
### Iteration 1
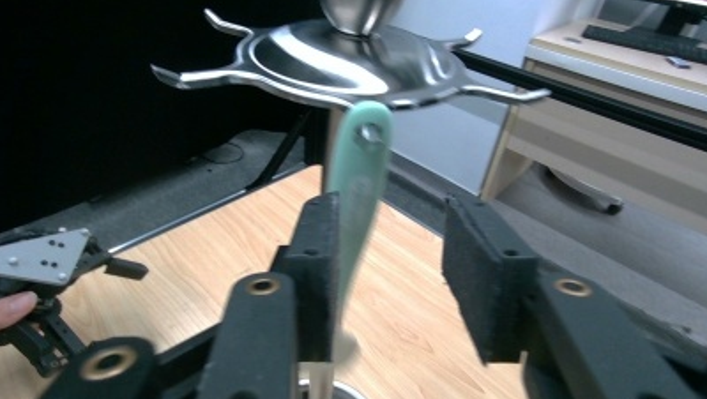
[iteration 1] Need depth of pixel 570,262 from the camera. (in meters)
About 1.50 meters.
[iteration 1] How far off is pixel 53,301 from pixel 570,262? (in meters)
About 1.62 meters.

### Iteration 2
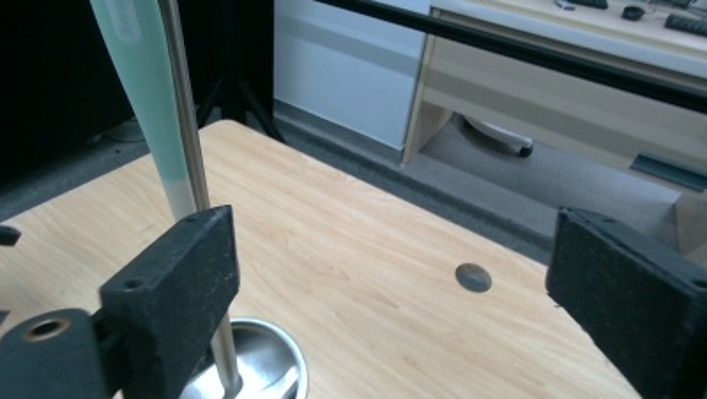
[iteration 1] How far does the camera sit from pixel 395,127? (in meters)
About 1.84 meters.
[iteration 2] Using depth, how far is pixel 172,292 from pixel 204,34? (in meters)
About 1.95 meters.
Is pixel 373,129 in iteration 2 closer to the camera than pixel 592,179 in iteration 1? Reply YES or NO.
NO.
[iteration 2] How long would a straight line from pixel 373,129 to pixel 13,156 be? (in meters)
About 1.36 meters.
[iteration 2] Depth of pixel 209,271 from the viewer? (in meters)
About 0.08 meters.
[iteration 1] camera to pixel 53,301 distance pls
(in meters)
About 0.36 meters.
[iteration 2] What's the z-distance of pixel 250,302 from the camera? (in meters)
About 0.45 meters.
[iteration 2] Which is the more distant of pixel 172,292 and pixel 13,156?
Pixel 13,156.
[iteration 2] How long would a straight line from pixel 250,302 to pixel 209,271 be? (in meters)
About 0.39 meters.
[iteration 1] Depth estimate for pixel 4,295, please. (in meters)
About 0.33 meters.
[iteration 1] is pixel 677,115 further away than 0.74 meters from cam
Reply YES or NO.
YES.
